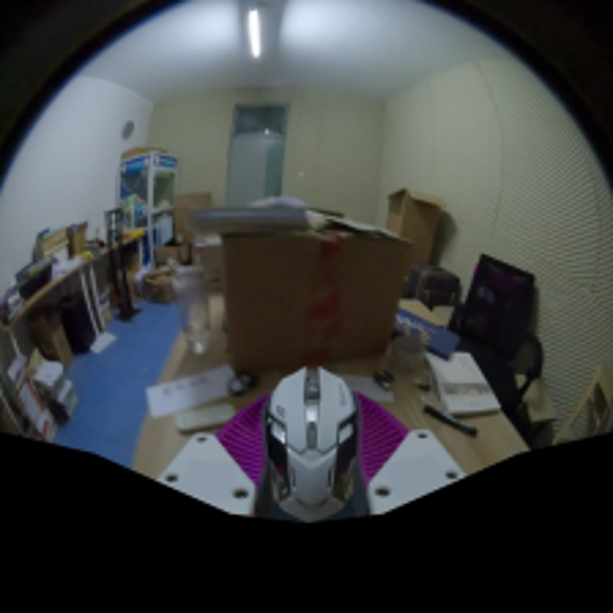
- What's the front-to-back distance from pixel x=354, y=376 to pixel x=387, y=143, relative to the camera? Roughly is fine.
- The gap is 2.6 m.
- Can you see whether pixel x=154, y=302 or pixel x=173, y=357 is farther from the camera?
- Pixel x=154, y=302 is farther.
- whether pixel x=485, y=225 is farther from the viewer than pixel x=151, y=231
Return a boolean.
- false
- Please report the distance between the lens and pixel x=157, y=217. Roughly is fine.
- It's about 2.7 m away.
- Distance, pixel x=154, y=302 to pixel x=485, y=225? Roughly is fine.
- It comes to 3.4 m.
